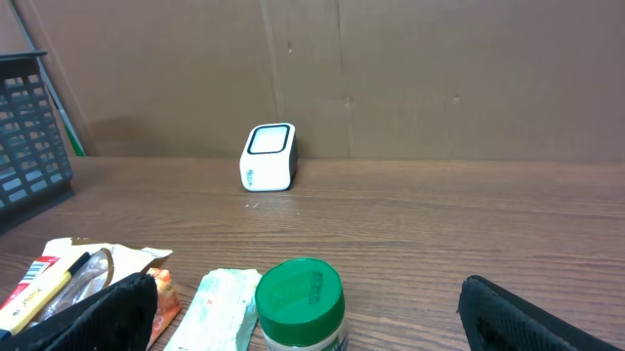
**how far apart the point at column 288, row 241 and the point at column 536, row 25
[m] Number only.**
0.475

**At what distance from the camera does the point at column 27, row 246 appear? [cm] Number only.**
49.8

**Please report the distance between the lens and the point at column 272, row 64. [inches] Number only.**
24.5

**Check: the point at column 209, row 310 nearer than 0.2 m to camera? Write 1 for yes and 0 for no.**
0

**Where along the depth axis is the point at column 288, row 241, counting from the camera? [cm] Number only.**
42.5

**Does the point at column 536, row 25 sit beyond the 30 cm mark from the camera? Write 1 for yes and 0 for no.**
1

